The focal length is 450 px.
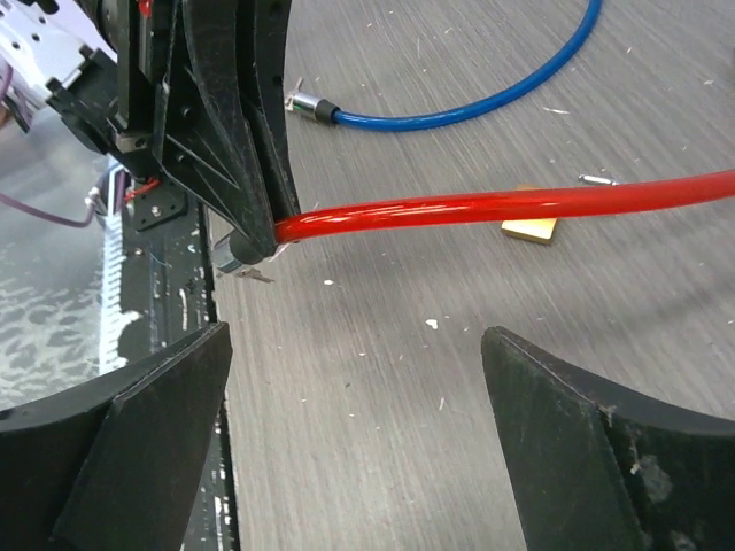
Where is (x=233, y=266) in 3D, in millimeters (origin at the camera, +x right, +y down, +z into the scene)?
(-77, -8, 274)

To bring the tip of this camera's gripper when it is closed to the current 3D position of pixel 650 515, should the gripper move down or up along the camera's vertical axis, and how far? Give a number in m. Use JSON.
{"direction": "down", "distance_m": 0.017}

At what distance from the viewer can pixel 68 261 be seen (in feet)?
1.79

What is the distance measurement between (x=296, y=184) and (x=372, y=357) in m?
0.22

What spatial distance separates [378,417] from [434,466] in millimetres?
55

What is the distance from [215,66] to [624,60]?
41.0 centimetres

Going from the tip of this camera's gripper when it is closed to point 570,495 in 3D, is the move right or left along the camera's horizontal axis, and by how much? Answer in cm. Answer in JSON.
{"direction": "right", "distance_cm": 4.3}

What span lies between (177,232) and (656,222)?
466 mm

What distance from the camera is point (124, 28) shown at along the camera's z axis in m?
0.19

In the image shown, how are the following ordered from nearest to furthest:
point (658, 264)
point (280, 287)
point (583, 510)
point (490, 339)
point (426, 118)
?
1. point (583, 510)
2. point (490, 339)
3. point (658, 264)
4. point (280, 287)
5. point (426, 118)

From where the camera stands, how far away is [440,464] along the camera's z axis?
317 millimetres

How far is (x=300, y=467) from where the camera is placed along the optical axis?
13.62 inches

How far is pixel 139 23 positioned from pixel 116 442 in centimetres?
18.4

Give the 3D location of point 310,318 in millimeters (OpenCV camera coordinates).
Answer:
(-45, 34, 405)

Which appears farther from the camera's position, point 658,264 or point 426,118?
point 426,118

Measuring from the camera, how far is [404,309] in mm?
380

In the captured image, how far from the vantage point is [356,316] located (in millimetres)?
391

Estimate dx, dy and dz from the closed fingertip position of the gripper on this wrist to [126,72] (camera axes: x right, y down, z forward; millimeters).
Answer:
(-106, -114, 57)

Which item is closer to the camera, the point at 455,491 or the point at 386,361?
the point at 455,491

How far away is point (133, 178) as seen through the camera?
1.855 feet

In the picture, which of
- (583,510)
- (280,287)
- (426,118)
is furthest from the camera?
(426,118)

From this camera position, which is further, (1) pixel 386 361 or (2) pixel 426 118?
(2) pixel 426 118

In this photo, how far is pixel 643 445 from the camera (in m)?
0.07

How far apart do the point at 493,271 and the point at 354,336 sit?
128 millimetres

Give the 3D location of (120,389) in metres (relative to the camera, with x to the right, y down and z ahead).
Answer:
(-0.048, 0.022, 0.090)

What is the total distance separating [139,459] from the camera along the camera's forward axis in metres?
0.09

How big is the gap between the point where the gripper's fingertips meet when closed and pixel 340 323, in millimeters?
245
